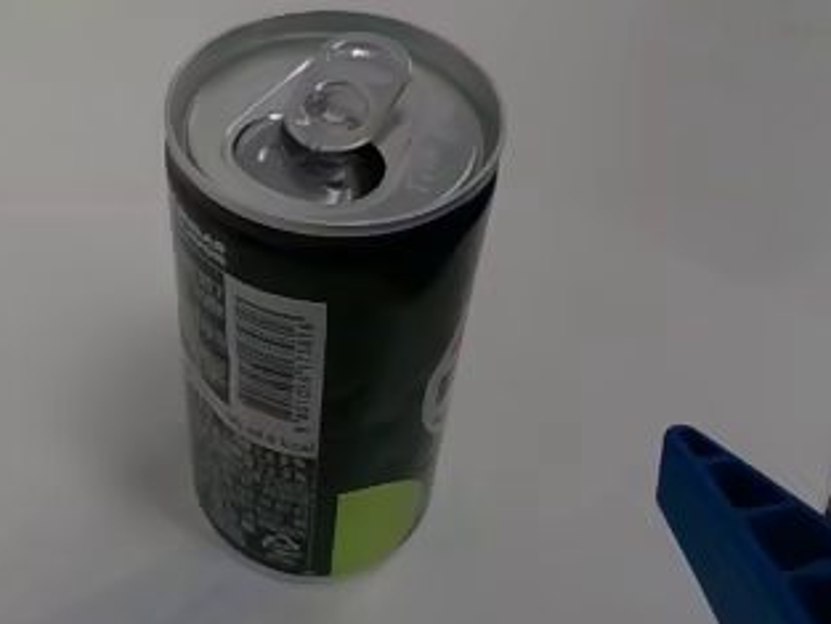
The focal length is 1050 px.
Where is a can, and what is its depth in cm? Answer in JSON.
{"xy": [330, 224], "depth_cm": 14.5}
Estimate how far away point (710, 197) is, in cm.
29.3
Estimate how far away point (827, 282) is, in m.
0.270
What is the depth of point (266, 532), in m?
0.202
